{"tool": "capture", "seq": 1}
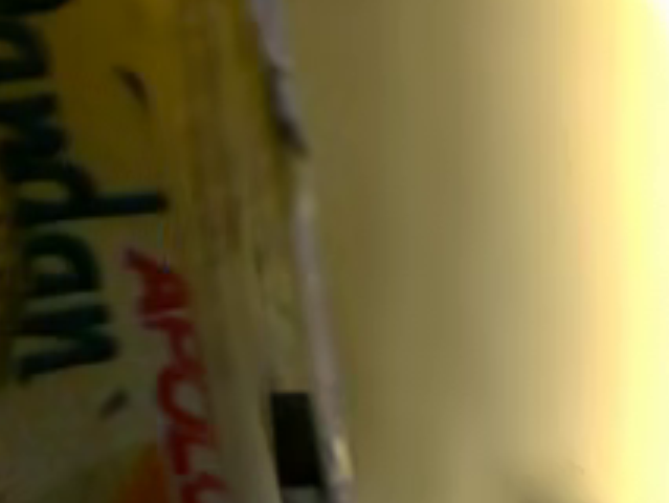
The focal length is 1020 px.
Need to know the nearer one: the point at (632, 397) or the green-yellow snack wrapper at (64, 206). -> the green-yellow snack wrapper at (64, 206)
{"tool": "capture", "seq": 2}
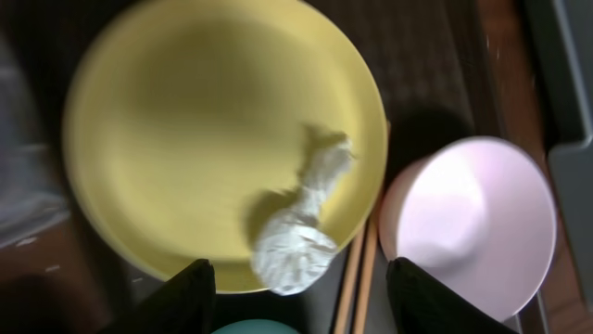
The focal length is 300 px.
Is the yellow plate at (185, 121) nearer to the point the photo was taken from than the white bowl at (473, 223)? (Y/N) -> Y
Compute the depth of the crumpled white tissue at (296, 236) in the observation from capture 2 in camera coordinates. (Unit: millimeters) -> That's 179 millimetres.
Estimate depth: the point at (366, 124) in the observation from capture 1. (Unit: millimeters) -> 109 millimetres.
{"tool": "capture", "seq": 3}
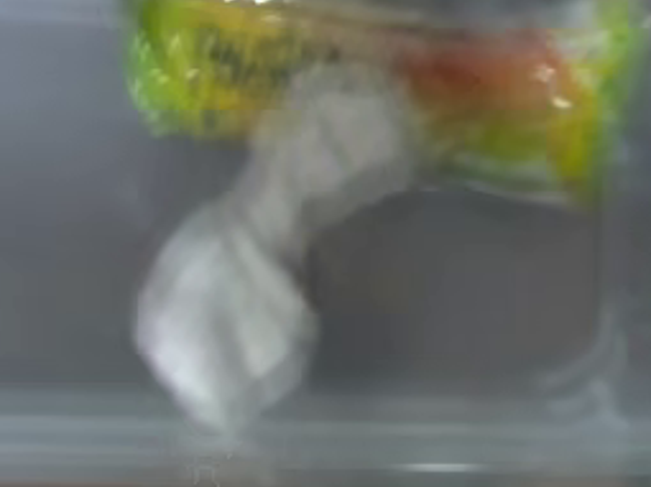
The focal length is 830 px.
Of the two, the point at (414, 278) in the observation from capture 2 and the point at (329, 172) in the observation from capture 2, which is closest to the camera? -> The point at (414, 278) in the observation from capture 2 is nearer.
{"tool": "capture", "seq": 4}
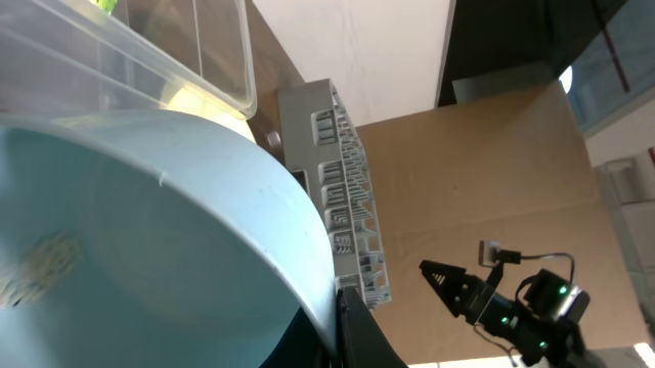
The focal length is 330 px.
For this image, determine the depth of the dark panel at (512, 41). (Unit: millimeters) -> 888 millimetres or so.
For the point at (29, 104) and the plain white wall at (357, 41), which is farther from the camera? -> The farther one is the plain white wall at (357, 41).
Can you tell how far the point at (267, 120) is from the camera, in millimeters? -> The depth is 508 millimetres.
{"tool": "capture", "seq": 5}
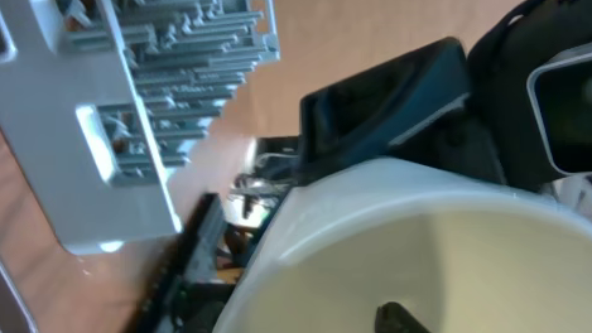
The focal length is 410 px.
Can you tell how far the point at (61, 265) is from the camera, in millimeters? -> Close to 328 millimetres.
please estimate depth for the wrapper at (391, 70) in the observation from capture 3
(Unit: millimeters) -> Its depth is about 240 millimetres.
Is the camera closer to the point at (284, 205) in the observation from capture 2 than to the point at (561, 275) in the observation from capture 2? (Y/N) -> Y
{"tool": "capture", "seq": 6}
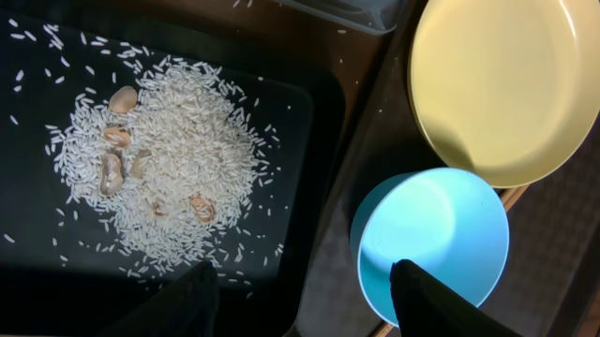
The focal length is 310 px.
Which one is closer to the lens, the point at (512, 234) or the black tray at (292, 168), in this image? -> The black tray at (292, 168), by the look of it.
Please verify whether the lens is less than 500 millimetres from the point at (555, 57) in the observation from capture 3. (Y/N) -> Y
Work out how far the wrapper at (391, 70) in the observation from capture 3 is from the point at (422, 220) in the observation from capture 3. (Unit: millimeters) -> It's about 44 millimetres.
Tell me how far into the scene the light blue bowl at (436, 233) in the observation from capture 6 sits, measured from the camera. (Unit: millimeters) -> Somewhere near 261 millimetres.
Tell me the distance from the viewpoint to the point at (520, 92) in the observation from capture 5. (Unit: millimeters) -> 154 millimetres, roughly.
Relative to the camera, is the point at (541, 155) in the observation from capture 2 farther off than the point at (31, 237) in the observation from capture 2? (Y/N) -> Y
